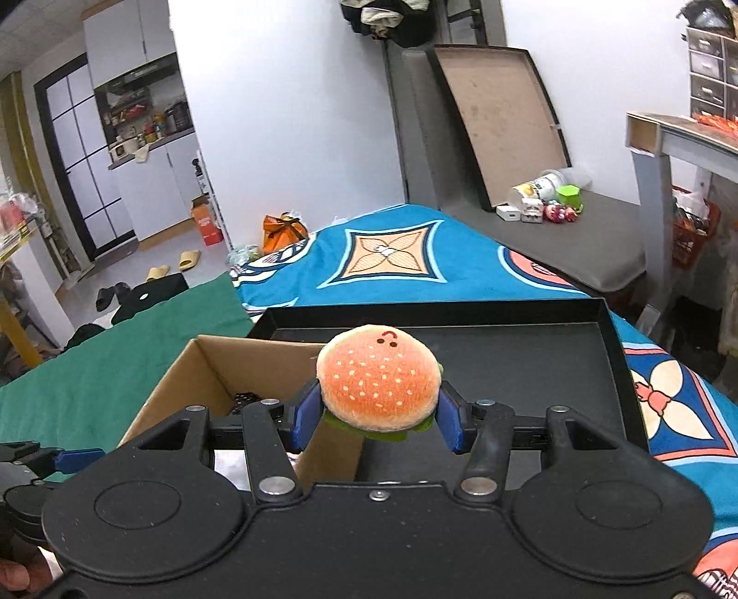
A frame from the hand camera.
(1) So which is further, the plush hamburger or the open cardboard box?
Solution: open cardboard box
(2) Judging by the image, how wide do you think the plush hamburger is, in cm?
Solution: 4.6
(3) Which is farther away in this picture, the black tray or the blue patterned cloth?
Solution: blue patterned cloth
